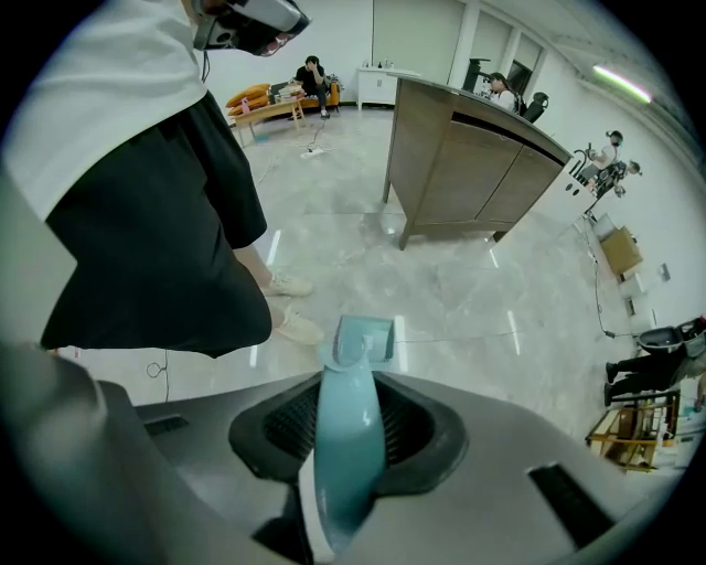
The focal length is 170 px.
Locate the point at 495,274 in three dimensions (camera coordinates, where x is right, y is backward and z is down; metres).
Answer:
(0.891, -0.854, -0.086)

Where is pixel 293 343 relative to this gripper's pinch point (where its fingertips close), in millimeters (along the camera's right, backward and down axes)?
(-276, -644, 214)

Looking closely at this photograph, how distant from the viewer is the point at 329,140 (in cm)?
151.4

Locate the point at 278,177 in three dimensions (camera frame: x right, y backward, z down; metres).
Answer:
(-0.657, -1.236, -0.976)

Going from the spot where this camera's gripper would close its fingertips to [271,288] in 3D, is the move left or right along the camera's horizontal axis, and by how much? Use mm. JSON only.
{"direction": "left", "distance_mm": 388}

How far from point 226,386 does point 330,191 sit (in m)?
1.390

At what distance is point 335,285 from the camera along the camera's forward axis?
83.4 centimetres

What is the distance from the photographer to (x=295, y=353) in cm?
73.2

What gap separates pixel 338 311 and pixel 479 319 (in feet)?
2.424

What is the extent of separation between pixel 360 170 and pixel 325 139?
86.3 centimetres

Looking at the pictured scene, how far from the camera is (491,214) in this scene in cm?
69.8

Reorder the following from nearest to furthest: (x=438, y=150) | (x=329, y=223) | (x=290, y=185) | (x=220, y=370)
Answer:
(x=438, y=150), (x=220, y=370), (x=329, y=223), (x=290, y=185)

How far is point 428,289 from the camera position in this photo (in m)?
0.819

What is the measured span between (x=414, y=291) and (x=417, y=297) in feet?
0.107

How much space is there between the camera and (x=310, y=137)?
158.2 cm

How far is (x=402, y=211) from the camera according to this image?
1038 millimetres

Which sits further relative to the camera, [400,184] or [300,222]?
[300,222]

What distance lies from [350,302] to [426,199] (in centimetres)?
57.0

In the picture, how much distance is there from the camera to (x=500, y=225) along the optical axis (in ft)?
2.576

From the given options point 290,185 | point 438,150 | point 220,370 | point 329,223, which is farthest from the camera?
point 290,185

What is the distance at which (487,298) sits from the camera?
79.4 centimetres

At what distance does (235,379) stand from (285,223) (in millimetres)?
953

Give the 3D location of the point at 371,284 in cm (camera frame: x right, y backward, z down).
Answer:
(9.1, -83.5, -1.9)

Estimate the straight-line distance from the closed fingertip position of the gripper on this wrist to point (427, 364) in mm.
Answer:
728

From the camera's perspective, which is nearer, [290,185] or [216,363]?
[216,363]

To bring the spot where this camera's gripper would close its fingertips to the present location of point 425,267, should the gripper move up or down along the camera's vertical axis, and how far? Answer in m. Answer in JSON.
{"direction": "up", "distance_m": 0.165}

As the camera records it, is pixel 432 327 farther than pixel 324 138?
No
